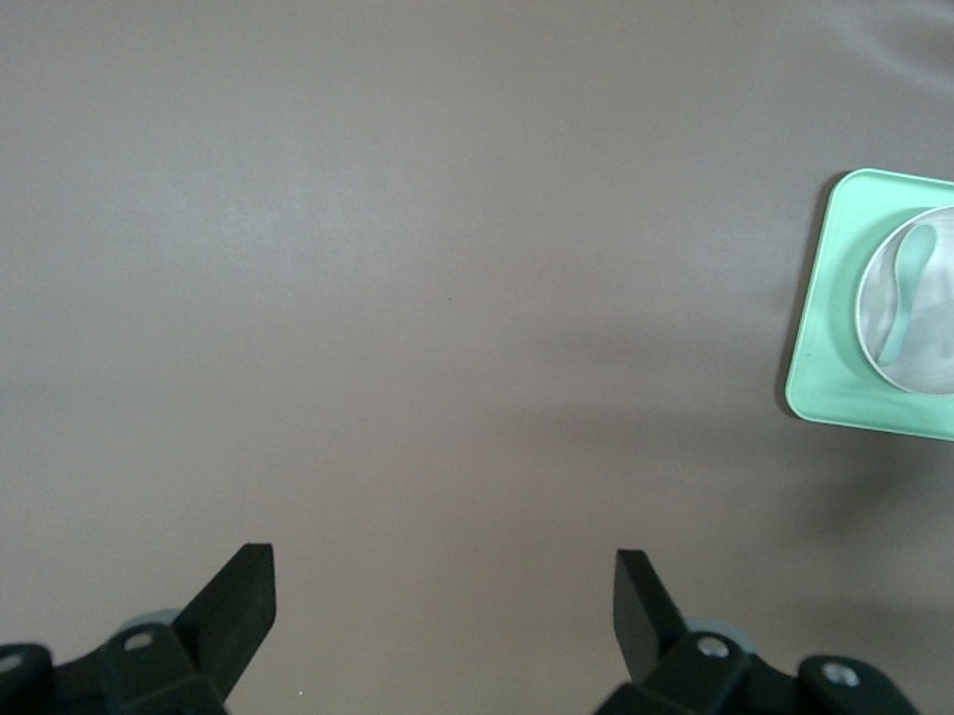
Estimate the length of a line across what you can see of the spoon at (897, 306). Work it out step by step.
Actual size ≈ 14.9 cm
Edge pixels: (879, 362), (924, 223)
Size in the image = √((924 - 879)² + (362 - 223)²) = 146 px
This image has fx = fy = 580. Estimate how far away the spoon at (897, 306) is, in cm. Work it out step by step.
Depth = focal length × actual size / size in the image = 580 × 14.9 / 146 = 59.2 cm
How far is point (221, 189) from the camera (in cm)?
57.5
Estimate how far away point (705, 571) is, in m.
0.651
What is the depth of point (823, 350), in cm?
61.6
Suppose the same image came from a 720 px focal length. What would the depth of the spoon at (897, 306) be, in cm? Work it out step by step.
Depth = focal length × actual size / size in the image = 720 × 14.9 / 146 = 73.5 cm
